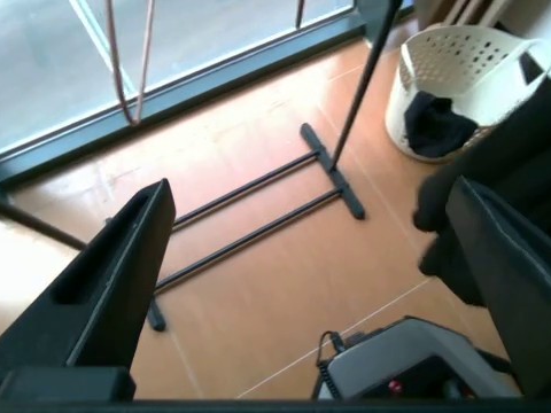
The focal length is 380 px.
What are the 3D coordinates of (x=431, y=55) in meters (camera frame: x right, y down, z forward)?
(0.551, -0.534, 1.306)

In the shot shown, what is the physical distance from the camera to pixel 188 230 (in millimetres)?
1256

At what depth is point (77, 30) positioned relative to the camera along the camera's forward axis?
1.055 meters

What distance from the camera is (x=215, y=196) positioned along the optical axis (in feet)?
4.259

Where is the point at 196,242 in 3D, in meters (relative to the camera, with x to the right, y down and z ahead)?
(-0.255, 0.119, 1.242)

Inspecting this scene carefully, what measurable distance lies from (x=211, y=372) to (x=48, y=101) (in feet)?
3.229

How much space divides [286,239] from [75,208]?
72.0cm

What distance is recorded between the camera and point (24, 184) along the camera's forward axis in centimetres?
132.0

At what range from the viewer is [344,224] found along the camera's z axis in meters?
1.269

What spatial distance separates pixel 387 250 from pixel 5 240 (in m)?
1.255

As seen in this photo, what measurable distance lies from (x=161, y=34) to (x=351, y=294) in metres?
1.029

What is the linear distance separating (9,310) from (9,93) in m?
0.656

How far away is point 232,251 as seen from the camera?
1233 millimetres

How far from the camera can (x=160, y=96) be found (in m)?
1.394

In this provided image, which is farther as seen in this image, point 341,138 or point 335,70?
point 335,70

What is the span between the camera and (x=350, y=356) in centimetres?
88.1

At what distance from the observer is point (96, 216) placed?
1271mm

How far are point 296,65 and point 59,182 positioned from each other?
993mm

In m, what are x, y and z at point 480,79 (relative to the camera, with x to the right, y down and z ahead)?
(0.738, -0.456, 1.322)
